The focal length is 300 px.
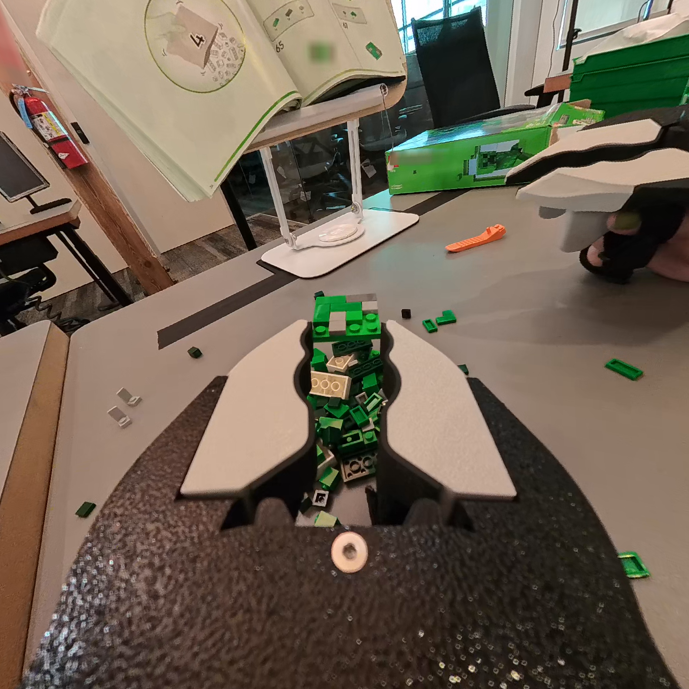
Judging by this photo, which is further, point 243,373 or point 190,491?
point 243,373

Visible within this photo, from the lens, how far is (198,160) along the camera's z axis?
0.967 ft

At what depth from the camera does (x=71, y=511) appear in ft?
0.647

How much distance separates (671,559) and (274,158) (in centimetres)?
401.7

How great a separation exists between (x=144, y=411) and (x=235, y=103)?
0.295 meters

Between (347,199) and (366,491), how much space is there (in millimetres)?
3341

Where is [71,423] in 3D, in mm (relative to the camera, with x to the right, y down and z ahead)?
(-245, 70, 269)

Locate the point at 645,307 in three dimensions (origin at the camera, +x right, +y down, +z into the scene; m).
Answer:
(0.226, -0.028, 0.223)

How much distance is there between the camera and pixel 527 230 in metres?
0.361

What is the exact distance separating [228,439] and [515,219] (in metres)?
0.447

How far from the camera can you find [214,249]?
2.965 metres

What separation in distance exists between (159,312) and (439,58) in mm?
1394

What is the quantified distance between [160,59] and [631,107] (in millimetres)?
769

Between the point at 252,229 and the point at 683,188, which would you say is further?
the point at 252,229

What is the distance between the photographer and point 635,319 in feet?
0.708

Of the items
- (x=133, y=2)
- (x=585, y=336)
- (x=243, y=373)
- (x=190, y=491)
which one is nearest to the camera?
(x=190, y=491)

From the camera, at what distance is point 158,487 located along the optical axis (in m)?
0.063

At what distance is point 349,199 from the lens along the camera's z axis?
311.4 cm

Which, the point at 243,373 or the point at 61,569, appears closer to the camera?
the point at 243,373

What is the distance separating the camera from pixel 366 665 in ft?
0.127

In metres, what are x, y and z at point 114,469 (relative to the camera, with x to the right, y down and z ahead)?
(-0.166, 0.090, 0.216)

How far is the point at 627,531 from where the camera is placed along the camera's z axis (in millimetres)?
127

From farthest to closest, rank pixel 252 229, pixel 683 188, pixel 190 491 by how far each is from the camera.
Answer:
pixel 252 229 > pixel 683 188 > pixel 190 491
